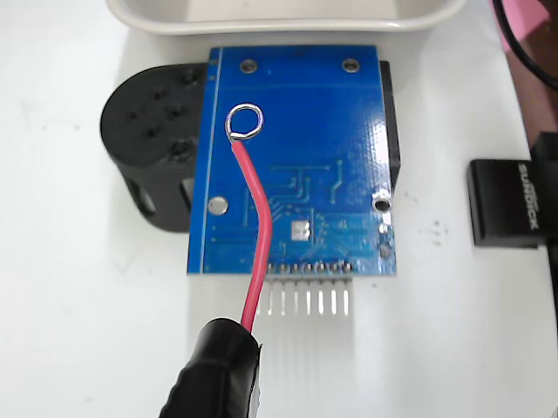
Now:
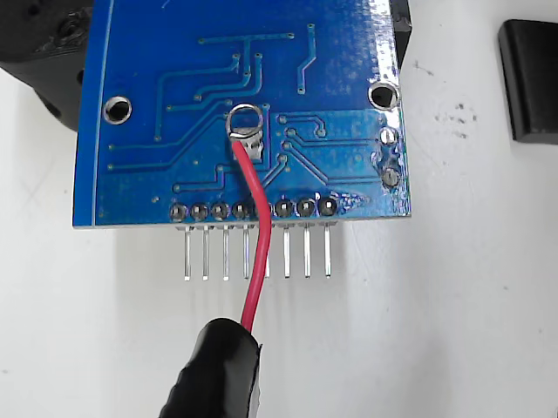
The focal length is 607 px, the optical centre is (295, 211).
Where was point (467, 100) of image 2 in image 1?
[441, 219]
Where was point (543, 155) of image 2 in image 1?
[495, 255]
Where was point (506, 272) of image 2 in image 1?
[467, 335]
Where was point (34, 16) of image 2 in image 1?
[151, 138]
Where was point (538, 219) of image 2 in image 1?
[490, 298]
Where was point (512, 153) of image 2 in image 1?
[472, 254]
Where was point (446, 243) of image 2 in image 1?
[424, 315]
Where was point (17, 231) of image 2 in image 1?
[109, 297]
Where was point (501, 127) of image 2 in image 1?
[465, 237]
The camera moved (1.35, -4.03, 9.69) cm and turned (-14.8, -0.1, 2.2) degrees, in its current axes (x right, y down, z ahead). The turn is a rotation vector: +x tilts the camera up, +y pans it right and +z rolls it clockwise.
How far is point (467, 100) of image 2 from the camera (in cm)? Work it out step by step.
Match in image 1: (441, 219)
Lens distortion: too large to triangulate
Depth by eye ≈ 22.8 cm
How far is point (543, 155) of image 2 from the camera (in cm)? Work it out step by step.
Match in image 1: (495, 255)
Lens distortion: too large to triangulate
Depth by eye ≈ 22.1 cm
